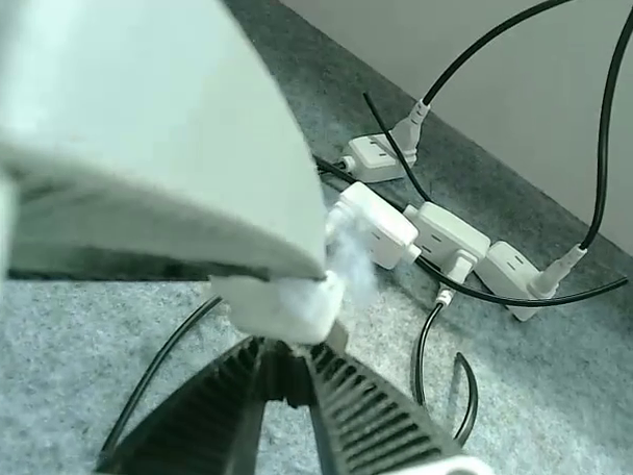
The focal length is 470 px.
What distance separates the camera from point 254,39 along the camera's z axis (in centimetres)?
39.7

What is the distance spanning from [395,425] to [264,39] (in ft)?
1.250

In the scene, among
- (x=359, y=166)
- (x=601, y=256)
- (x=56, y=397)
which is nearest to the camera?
(x=56, y=397)

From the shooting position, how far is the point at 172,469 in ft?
0.254

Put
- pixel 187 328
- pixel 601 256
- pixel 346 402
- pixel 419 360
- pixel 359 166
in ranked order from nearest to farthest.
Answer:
pixel 346 402 → pixel 187 328 → pixel 419 360 → pixel 359 166 → pixel 601 256

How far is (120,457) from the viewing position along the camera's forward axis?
0.079m

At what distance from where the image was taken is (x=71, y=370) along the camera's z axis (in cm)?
18.8

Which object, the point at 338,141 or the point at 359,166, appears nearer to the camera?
the point at 359,166

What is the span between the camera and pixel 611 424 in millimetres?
273

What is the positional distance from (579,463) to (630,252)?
23.8 centimetres

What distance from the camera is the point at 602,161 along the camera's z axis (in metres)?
0.254

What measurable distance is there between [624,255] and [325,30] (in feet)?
1.111

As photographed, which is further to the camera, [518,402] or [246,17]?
[246,17]

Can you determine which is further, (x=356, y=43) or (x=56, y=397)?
(x=356, y=43)

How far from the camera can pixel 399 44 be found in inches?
16.47

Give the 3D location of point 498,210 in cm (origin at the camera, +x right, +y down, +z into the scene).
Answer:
(14.6, -2.1, 37.3)

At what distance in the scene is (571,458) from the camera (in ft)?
0.808

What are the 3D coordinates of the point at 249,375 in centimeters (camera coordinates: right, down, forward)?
(-1.4, 3.0, 10.1)

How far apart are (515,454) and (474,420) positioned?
0.037 metres

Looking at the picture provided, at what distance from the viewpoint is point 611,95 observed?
0.233 metres

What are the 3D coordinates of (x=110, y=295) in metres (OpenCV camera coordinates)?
(-0.091, 0.026, 0.212)

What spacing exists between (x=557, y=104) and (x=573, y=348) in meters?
0.199

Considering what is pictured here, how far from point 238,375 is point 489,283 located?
0.241 m
